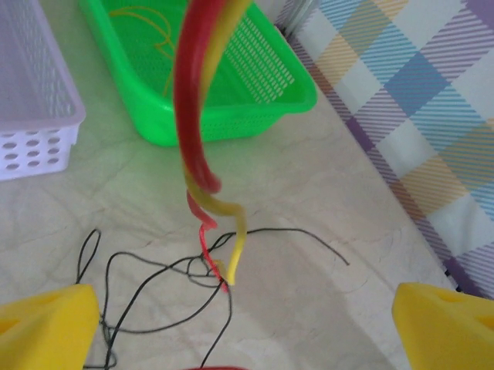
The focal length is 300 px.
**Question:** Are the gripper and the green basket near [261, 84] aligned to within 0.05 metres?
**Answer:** yes

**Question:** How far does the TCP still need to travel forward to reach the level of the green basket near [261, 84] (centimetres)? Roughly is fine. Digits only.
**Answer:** 42

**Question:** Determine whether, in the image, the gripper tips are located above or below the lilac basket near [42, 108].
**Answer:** below

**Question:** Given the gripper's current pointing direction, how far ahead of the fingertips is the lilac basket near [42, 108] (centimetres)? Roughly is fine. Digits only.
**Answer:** 25

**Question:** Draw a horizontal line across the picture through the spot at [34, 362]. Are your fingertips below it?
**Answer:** no

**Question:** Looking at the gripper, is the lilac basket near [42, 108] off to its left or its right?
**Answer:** left

